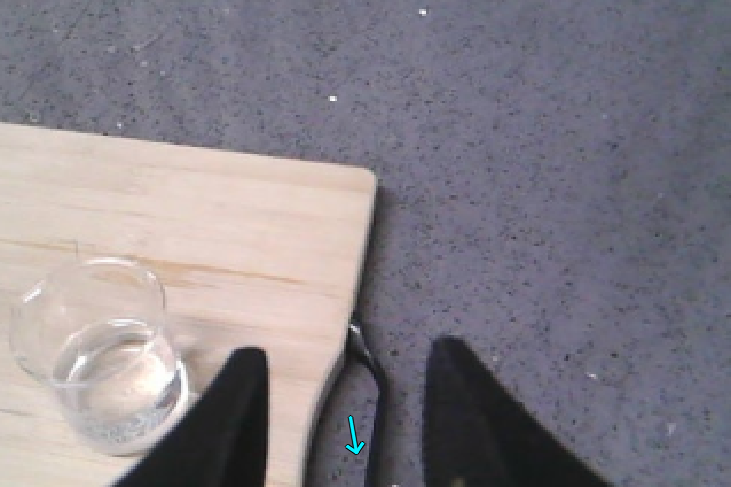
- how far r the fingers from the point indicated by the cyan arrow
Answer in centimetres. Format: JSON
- {"result_cm": 18.4}
